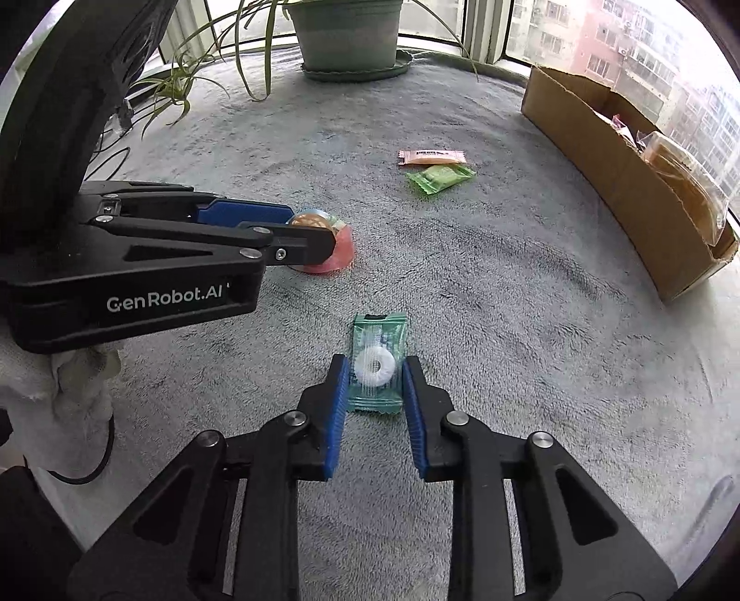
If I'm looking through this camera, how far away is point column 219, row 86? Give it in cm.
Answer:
32.4 centimetres.
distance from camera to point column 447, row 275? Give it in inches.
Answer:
5.8 inches.
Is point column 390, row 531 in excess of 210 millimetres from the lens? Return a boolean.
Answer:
False
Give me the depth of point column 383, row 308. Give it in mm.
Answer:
140 millimetres.
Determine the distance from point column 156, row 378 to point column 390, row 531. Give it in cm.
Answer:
14.6 centimetres.
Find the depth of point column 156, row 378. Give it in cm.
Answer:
12.4 centimetres.
